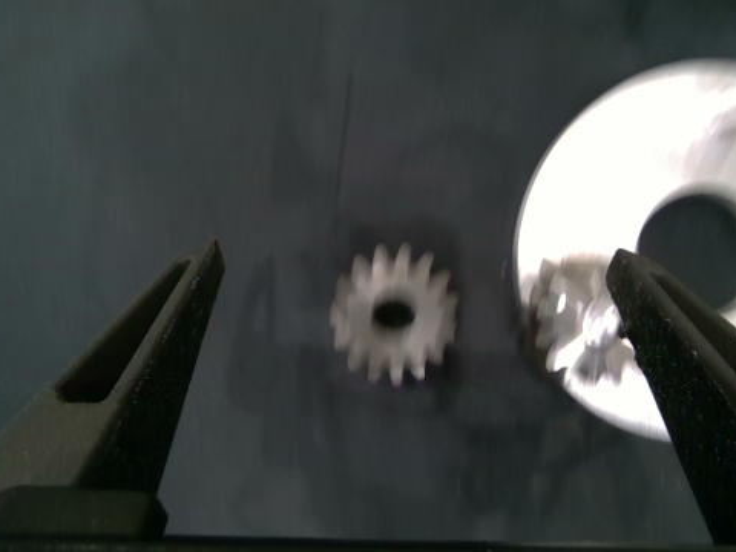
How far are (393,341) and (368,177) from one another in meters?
0.063

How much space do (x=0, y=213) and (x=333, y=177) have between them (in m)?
0.126

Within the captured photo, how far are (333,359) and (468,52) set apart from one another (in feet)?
0.416

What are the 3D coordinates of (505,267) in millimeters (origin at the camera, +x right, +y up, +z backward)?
(53, 3, -191)

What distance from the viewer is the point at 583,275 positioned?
0.604 ft

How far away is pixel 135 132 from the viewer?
0.610 ft

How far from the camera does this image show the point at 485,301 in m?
0.191

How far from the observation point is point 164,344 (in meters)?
0.091

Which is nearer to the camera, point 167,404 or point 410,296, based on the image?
point 167,404

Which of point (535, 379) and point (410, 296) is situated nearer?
point (410, 296)

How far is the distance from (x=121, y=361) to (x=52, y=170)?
0.446 ft

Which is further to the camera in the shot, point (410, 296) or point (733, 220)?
point (733, 220)

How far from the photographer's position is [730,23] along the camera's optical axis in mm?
185

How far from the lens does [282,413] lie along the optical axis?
0.636ft

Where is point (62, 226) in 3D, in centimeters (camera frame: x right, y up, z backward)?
(-11.5, 1.9, -18.8)

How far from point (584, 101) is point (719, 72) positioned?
0.051 meters

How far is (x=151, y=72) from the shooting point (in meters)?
0.185

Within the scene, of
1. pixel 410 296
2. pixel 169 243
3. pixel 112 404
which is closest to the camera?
pixel 112 404

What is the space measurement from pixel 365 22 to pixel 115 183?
0.111m

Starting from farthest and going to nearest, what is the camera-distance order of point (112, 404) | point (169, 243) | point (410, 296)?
point (169, 243), point (410, 296), point (112, 404)

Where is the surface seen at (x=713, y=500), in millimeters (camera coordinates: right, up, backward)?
(60, -39, -84)

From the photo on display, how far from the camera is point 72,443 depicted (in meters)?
0.069

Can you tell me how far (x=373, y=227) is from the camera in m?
0.189
